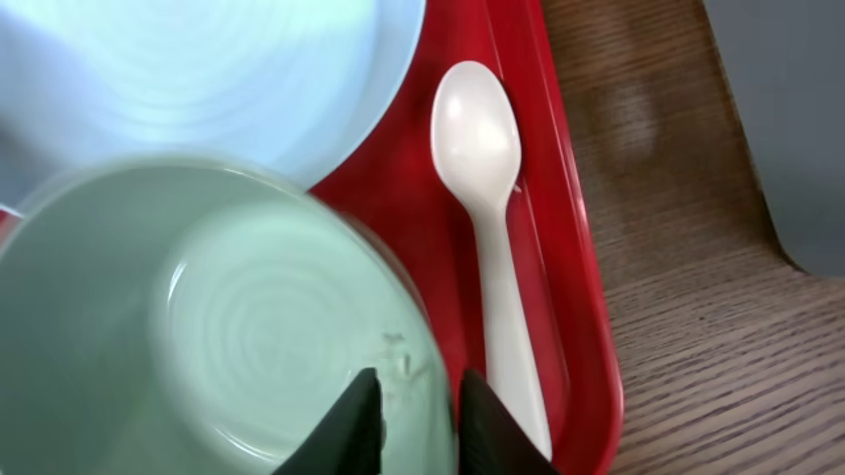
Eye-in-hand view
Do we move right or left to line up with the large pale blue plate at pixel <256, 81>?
Left
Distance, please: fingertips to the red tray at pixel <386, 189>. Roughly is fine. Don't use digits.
Nine centimetres
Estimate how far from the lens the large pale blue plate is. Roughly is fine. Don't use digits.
Sixteen centimetres
